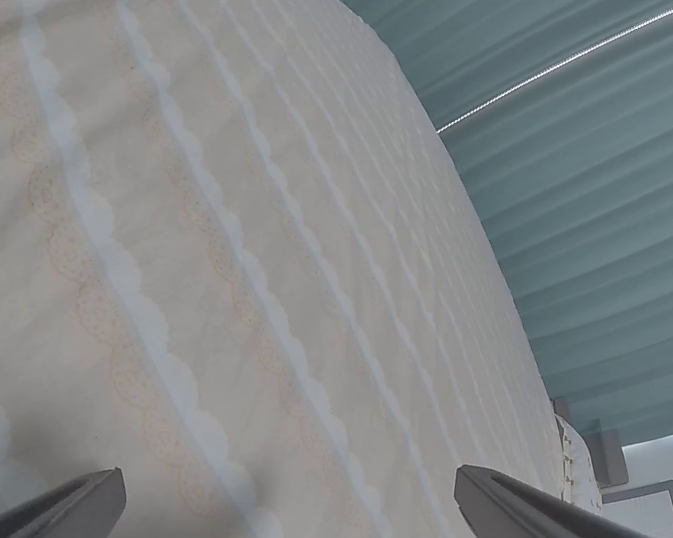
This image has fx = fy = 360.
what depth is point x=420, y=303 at Point x=420, y=303 has a depth from the camera of 16.2 inches.
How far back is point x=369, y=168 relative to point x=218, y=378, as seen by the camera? The range offset of point x=369, y=168 beyond point x=218, y=378 is 11.2 inches.
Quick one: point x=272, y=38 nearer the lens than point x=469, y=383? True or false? True.
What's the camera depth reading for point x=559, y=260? Point x=559, y=260 is at a depth of 55.6 inches.
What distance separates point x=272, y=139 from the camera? The camera sees point x=272, y=139 at a depth of 11.2 inches.
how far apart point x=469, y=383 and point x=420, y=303 A straight line from point x=469, y=383 to point x=420, y=303 would be 5.9 inches long.
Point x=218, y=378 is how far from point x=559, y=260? From point x=559, y=260 to point x=218, y=378 it is 62.9 inches.
